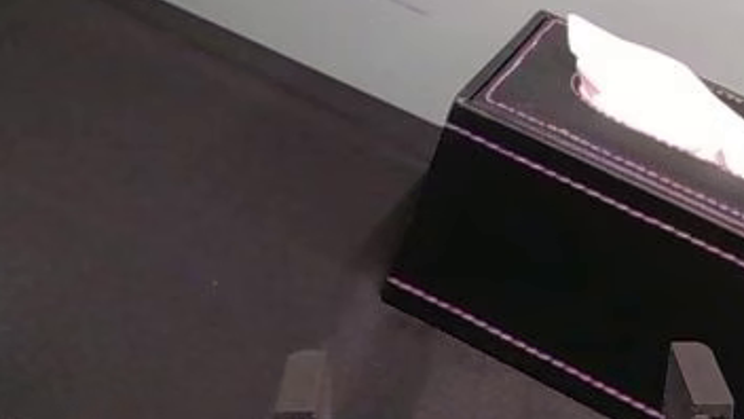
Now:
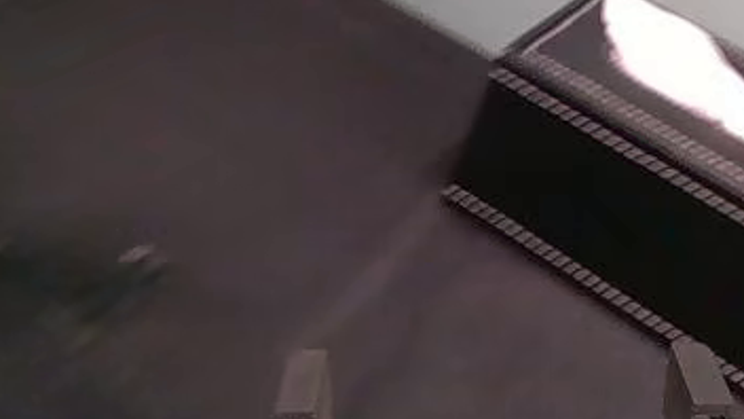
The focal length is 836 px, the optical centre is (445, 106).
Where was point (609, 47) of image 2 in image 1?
[580, 83]
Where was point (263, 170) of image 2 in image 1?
[141, 282]
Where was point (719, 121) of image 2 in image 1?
[720, 162]
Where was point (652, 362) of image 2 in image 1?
out of view
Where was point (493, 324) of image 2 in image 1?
out of view
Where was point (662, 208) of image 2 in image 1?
[675, 279]
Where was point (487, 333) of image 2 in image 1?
out of view
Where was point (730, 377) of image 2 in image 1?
out of view
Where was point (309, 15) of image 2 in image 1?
[180, 77]
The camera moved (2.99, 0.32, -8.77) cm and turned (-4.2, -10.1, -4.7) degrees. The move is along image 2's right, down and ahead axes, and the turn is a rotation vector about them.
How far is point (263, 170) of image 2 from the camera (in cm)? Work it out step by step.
Same point in image 1: (141, 282)
Lens distortion: small
Corrected for the turn = (141, 282) rotated by (4.2, 10.1, 4.7) degrees = (292, 194)
Parallax in x = 292 − 263 = 29 px
Pixels from centre = 292 − 445 = -153 px
Depth = (focal length × move right − pixels from centre × move ahead) ÷ parallax = (836 × 2.99 − (-153) × (-8.77)) ÷ 29 = (2499.64 − 1341.81) ÷ 29 = 1157.83 ÷ 29 = 39.9 cm
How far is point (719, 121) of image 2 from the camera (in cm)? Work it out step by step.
Same point in image 1: (720, 162)
Lens distortion: small
Corrected for the turn = (720, 162) rotated by (4.2, 10.1, 4.7) degrees = (890, 133)
Parallax in x = 890 − 719 = 171 px
Pixels from centre = 890 − 445 = 445 px
Depth = (focal length × move right − pixels from centre × move ahead) ÷ parallax = (836 × 2.99 − 445 × (-8.77)) ÷ 171 = (2499.64 − (-3902.65)) ÷ 171 = 6402.29 ÷ 171 = 37.4 cm
